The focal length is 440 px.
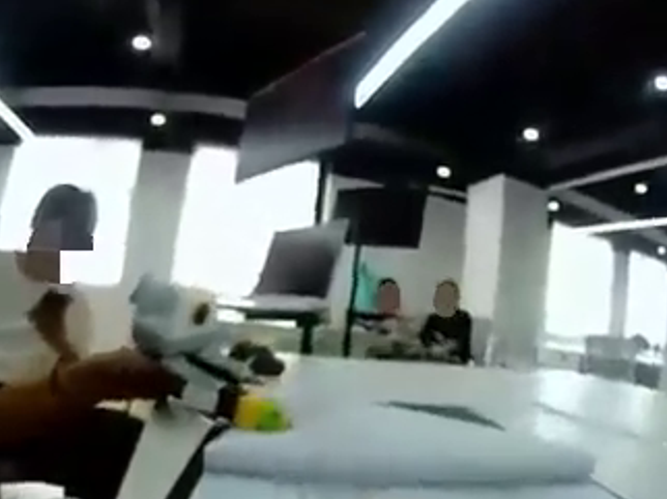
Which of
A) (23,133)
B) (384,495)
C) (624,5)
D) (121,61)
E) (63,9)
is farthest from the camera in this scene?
(23,133)

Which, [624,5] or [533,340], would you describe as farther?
[533,340]

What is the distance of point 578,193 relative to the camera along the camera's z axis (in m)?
4.888

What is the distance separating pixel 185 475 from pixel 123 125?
4.942 metres

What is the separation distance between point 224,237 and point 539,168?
359.1 centimetres

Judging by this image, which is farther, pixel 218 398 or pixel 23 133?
pixel 23 133

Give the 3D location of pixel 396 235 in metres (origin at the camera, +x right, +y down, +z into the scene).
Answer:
(0.329, -0.079, 2.296)

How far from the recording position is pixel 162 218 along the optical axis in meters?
4.573

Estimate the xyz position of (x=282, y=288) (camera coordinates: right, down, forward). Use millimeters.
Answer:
(-145, 111, 1252)

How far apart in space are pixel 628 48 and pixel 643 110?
0.850m

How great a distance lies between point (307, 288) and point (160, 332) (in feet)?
2.601

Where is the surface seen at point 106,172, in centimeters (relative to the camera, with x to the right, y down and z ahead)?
(-249.4, -94.4, 442.4)

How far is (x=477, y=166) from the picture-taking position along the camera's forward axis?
15.902 feet

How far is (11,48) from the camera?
9.389ft

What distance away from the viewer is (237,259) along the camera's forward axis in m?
4.719

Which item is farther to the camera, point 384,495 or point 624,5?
point 624,5

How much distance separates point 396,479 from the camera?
0.905ft

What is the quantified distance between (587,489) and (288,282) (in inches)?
40.75

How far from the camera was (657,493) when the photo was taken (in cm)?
24.4

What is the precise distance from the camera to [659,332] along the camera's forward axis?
5.062 meters

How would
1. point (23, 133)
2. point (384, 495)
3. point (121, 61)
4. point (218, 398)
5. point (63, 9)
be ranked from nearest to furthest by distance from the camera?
point (384, 495), point (218, 398), point (63, 9), point (121, 61), point (23, 133)

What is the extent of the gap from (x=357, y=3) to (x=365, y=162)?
246.4cm

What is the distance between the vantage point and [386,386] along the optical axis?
70.5cm
